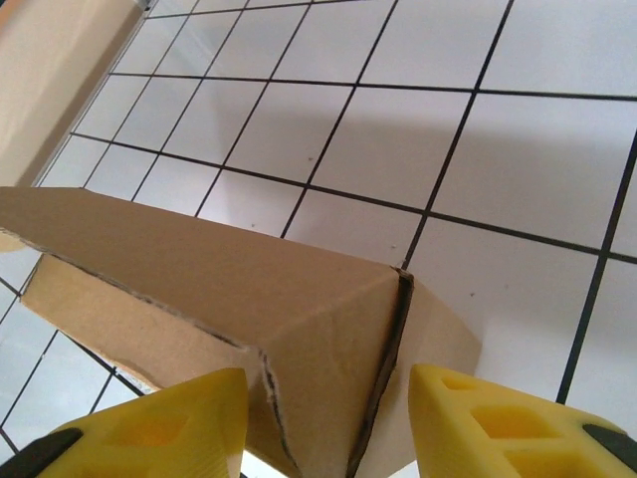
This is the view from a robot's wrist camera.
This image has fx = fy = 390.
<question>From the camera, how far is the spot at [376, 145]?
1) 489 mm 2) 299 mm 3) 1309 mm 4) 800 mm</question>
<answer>2</answer>
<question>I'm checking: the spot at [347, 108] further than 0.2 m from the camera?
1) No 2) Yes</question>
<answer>2</answer>
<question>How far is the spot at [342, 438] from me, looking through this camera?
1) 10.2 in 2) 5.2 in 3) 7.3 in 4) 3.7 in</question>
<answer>4</answer>
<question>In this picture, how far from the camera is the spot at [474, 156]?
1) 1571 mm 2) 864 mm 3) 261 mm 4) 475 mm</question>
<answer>3</answer>
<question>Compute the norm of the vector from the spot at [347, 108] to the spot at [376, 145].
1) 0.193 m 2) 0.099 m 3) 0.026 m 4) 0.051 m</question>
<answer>4</answer>
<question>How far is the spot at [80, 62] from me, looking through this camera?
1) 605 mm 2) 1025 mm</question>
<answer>1</answer>
